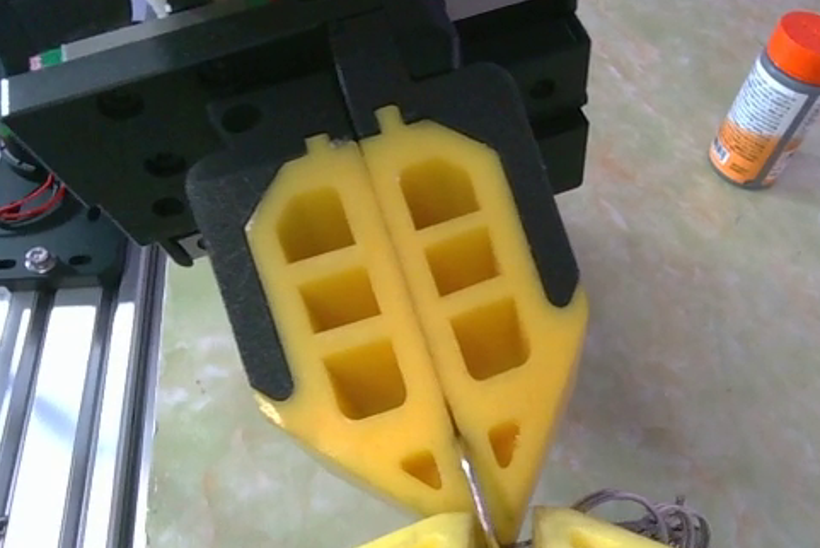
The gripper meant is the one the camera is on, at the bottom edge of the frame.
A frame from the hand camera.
Is the gripper going to be short of the bottle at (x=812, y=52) even after moving 64 centimetres in the direction it points? Answer yes or no.
no
Does the bottle lie left or right of the jaws? Reply in plain English.
For the bottle, it's right.
Along the gripper frame's vertical axis, how far is the bottle from where the gripper points? Measure in cm. A rough figure will do. Reply in plain English.
3 centimetres up in the tool frame.
